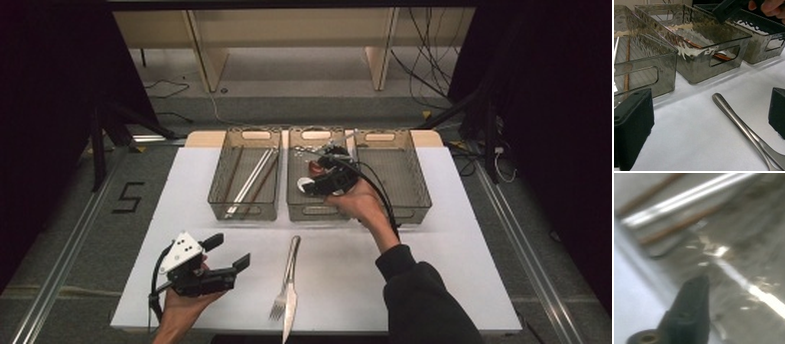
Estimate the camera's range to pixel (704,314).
roughly 8.2 cm
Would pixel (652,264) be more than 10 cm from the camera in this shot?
yes
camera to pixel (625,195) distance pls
roughly 31.0 cm
